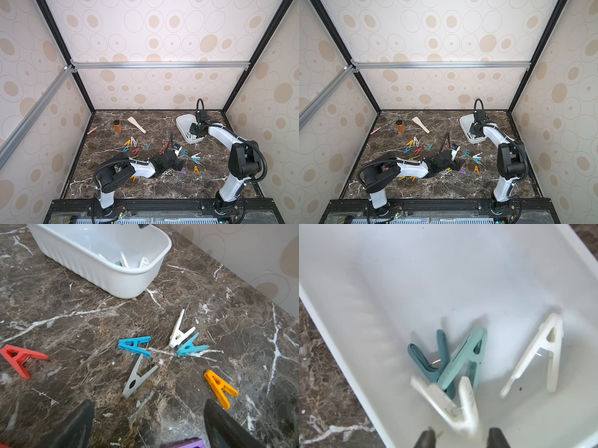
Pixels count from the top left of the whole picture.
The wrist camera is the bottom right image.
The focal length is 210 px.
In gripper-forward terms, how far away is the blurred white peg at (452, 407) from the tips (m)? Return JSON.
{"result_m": 0.064}
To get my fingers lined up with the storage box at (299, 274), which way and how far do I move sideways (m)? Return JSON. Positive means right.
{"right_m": -0.118}
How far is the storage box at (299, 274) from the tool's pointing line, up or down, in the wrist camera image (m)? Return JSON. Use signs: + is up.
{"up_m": 0.050}
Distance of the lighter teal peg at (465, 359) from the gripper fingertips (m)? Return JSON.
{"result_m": 0.093}
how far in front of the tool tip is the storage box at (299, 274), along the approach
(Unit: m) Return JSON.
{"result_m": 0.086}
